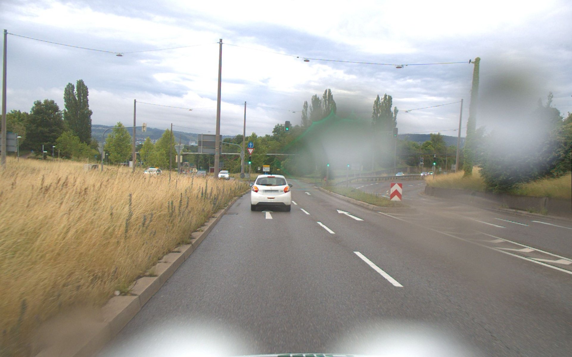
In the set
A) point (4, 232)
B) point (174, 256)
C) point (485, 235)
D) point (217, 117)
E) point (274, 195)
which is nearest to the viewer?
point (4, 232)

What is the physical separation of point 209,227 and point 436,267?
616 cm

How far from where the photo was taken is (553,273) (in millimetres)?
7833

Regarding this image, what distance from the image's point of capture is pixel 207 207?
15247mm

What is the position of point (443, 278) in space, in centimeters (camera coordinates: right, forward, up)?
(232, 732, -149)

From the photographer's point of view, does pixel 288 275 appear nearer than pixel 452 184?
Yes

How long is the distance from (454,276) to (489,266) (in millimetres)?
1385

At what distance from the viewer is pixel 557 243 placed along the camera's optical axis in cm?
1190

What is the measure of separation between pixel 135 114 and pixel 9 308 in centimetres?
7095

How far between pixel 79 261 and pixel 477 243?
905cm

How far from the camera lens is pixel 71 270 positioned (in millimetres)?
4836

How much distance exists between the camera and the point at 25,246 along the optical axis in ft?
18.9

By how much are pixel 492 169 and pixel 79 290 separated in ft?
96.2

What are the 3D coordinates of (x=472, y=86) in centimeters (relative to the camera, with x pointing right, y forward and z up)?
(1601, 4222, 746)

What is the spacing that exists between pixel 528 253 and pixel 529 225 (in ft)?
26.4

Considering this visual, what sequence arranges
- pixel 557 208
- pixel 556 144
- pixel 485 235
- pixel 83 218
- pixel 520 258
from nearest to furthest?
pixel 83 218
pixel 520 258
pixel 485 235
pixel 557 208
pixel 556 144

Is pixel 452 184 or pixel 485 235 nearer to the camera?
pixel 485 235

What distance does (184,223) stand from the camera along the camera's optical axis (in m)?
9.48

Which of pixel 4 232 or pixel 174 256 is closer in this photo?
pixel 4 232

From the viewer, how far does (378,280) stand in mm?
7066

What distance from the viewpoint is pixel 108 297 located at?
5.01m

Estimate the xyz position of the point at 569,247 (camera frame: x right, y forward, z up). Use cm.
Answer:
(648, 1119, -161)

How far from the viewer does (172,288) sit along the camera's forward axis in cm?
643
